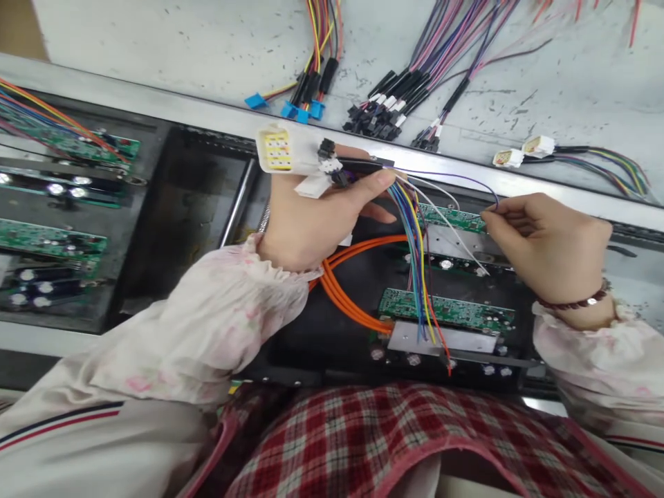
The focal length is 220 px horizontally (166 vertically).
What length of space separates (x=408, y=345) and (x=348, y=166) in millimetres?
228

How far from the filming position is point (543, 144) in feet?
0.656

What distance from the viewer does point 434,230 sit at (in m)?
0.200

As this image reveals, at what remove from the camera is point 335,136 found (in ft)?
0.772

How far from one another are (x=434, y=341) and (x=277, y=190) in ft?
0.749

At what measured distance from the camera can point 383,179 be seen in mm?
157

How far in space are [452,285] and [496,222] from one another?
0.108m

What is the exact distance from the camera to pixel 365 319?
23.0 centimetres

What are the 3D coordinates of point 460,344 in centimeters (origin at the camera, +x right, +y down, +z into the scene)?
(13.3, 13.3, 20.3)

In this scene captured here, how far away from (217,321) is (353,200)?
13.1 cm

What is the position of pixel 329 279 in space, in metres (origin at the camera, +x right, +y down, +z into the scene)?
(0.000, 0.042, 0.233)

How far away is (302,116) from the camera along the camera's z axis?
10.09 inches

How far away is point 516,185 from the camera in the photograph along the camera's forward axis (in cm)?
20.8

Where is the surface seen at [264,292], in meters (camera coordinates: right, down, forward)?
(-0.041, 0.037, 0.154)

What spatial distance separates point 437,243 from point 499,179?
0.135 m

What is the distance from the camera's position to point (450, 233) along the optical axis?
7.77 inches

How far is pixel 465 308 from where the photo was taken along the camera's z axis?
0.227 meters

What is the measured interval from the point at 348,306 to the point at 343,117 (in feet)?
0.965
